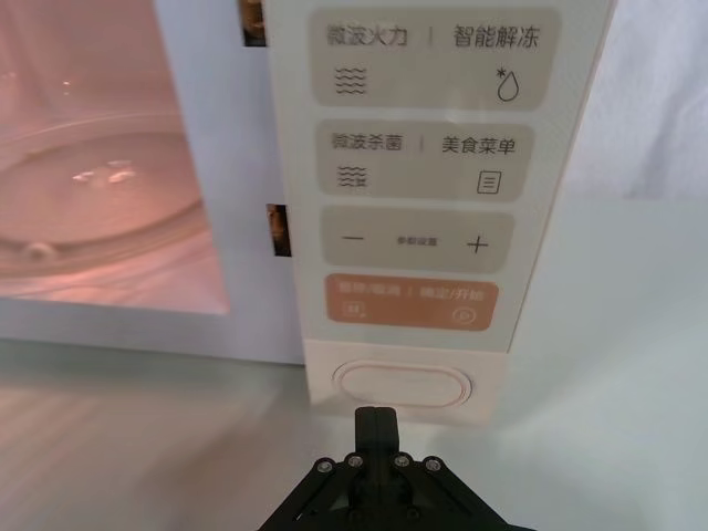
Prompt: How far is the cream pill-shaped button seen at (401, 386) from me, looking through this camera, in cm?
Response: Maybe 18.1 centimeters.

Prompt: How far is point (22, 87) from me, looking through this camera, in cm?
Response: Maybe 38.2 centimeters.

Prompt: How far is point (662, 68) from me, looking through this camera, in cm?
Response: Maybe 38.7 centimeters.

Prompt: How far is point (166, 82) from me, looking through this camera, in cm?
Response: Maybe 39.6 centimeters.

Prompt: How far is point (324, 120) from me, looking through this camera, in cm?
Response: Maybe 11.6 centimeters.

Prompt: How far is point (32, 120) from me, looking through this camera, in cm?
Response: Maybe 38.3 centimeters.

